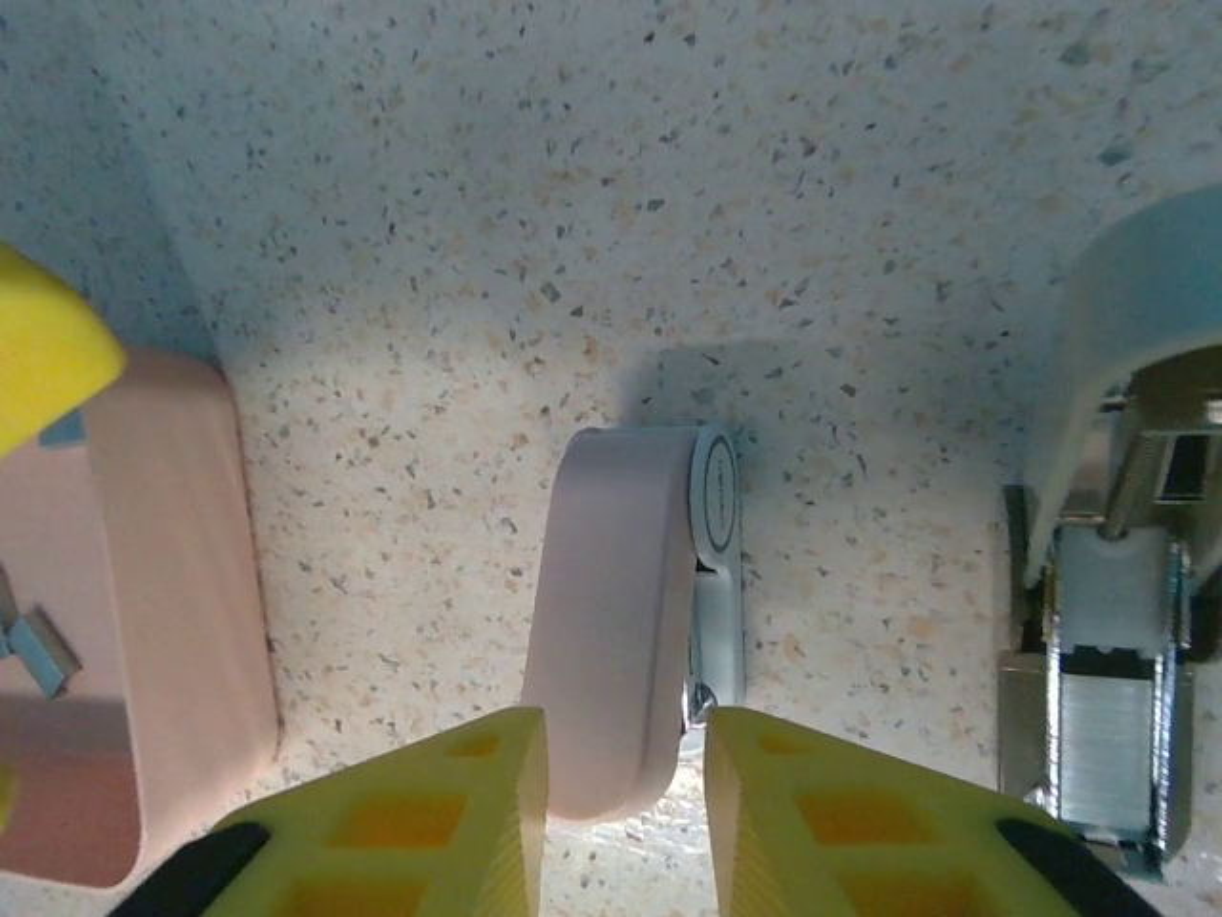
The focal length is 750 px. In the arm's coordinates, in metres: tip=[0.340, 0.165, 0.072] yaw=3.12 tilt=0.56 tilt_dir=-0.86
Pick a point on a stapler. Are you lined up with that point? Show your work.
Stapler: pixel (621, 612)
Going straight down, the gripper lands at: (693, 673)
Gap right in the image: about -0.011 m
Gap up in the image: about 0.010 m
Image right, in the arm's axes = (cos(yaw), sin(yaw)) = (cos(3.12), sin(3.12)) = (-1.000, 0.022)
Image up, in the arm's axes = (-sin(yaw), cos(yaw)) = (-0.022, -1.000)
Move = gap right * image right + gap up * image up = -0.011 * (-1.000, 0.022) + 0.010 * (-0.022, -1.000) = (0.011, -0.010) m
New position = tip + move = (0.340, 0.165) + (0.011, -0.010) = (0.351, 0.155) m
Length of the move = sqrt(0.011^2 + (-0.010)^2) = 0.015 m
Lined up (within 0.02 m)? 0.015 < 0.02, so yes
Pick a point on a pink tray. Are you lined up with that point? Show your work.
Pink tray: pixel (174, 612)
Going straight down, the gripper lands at: (693, 673)
Gap right in the image: about -0.124 m
Gap up in the image: about -0.002 m
Image right, in the arm's axes = (cos(yaw), sin(yaw)) = (cos(3.12), sin(3.12)) = (-1.000, 0.022)
Image up, in the arm's axes = (-sin(yaw), cos(yaw)) = (-0.022, -1.000)
Move = gap right * image right + gap up * image up = -0.124 * (-1.000, 0.022) + (-0.002) * (-0.022, -1.000) = (0.124, -0.001) m
New position = tip + move = (0.340, 0.165) + (0.124, -0.001) = (0.464, 0.164) m
Length of the move = sqrt(0.124^2 + (-0.001)^2) = 0.124 m
Lined up (within 0.02 m)? 0.124 >= 0.02, so no
